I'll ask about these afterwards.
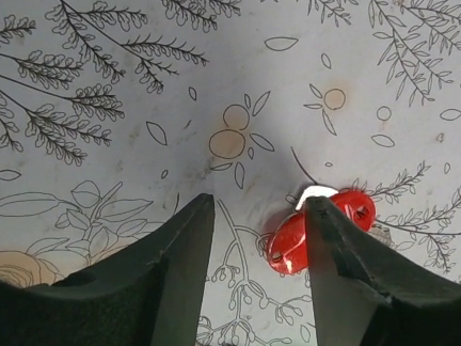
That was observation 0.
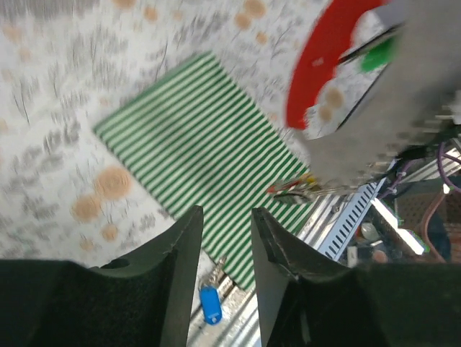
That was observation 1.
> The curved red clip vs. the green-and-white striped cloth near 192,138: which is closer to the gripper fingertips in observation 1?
curved red clip
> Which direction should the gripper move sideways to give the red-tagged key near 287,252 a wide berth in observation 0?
left
